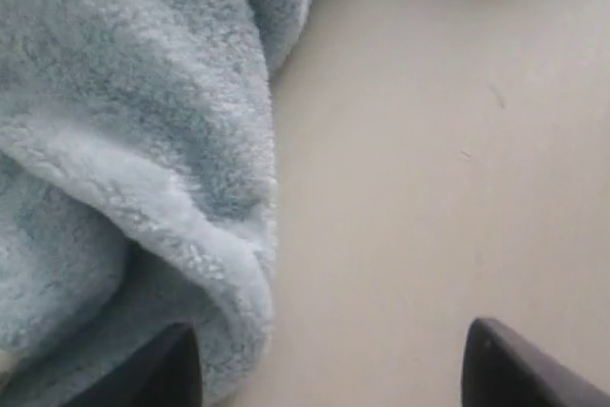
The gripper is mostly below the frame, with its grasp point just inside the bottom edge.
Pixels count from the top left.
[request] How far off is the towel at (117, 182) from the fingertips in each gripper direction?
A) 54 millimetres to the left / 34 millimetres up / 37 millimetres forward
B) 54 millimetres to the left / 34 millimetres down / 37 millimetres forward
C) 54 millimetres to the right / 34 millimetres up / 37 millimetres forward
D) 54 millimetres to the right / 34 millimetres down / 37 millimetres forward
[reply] A
